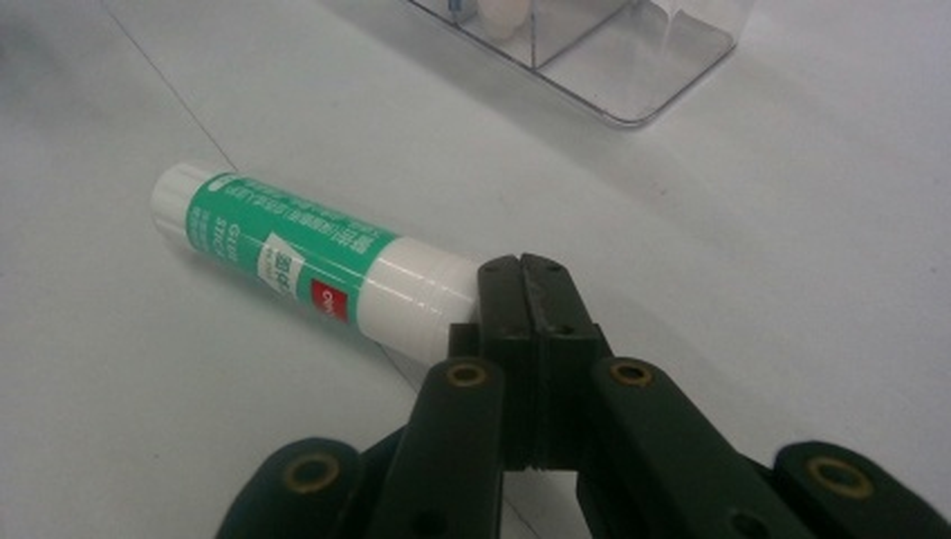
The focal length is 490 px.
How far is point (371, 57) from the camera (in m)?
0.186
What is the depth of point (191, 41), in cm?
20.6
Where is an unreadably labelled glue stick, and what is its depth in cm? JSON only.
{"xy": [391, 286], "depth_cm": 10.6}
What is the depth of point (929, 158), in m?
0.134
